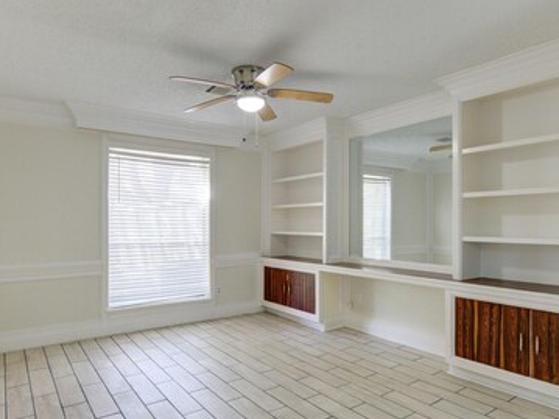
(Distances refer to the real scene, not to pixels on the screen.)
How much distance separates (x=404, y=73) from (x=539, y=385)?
8.42 ft

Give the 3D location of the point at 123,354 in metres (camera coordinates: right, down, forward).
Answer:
(-1.52, 1.43, 4.01)

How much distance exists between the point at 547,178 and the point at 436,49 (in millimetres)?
1339

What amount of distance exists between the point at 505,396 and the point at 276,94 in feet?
9.42

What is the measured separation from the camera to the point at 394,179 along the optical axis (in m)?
4.51

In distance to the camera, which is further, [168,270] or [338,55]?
[168,270]

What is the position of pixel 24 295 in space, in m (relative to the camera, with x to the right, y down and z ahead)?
(-2.60, 0.89, 4.24)

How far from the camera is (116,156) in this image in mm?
4800

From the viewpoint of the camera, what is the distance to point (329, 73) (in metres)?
3.38

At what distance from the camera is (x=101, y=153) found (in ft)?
15.4

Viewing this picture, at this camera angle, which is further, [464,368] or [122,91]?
[122,91]

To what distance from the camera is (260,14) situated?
2438mm

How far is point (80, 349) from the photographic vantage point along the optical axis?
4.17 metres

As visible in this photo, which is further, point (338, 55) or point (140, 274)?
point (140, 274)

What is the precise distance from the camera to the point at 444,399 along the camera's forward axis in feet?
9.48

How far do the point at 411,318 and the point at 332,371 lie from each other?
120cm

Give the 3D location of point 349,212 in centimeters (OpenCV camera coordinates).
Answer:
(87, 5, 492)

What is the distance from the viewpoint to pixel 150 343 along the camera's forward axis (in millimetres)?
4349

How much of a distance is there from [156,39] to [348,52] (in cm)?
132

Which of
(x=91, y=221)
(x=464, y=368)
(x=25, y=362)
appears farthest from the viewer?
(x=91, y=221)

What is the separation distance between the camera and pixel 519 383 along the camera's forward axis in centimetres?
284

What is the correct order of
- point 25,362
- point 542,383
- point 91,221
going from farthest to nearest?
point 91,221 > point 25,362 > point 542,383

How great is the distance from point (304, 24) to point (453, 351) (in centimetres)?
273
